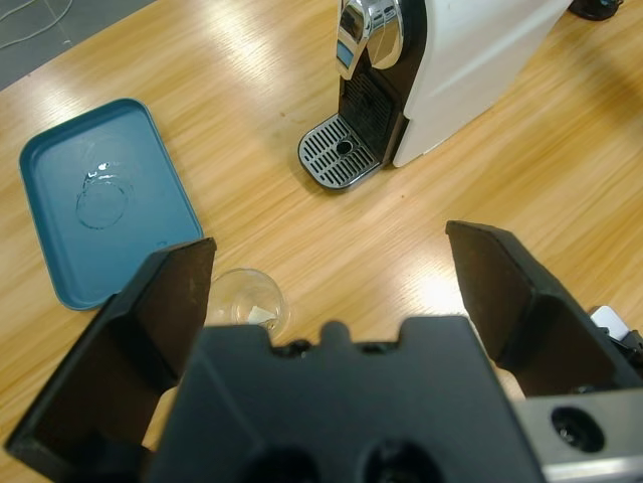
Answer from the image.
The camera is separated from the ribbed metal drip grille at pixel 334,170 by 13.7 inches.
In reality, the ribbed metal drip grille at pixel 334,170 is 2.8 inches wide.
